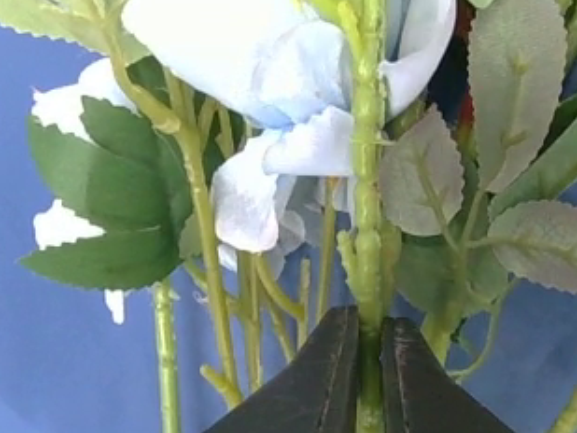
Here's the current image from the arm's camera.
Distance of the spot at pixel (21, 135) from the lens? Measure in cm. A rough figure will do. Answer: I'd say 22 cm.
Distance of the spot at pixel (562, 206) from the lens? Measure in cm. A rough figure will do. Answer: I'd say 12 cm.
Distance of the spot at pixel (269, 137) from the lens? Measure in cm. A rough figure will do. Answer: I'd say 14 cm.
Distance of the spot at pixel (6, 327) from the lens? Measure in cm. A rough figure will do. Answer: I'd say 23 cm.
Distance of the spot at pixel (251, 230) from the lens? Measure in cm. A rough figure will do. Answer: I'd say 15 cm.
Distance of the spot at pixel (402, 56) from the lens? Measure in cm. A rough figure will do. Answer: I'd say 13 cm.
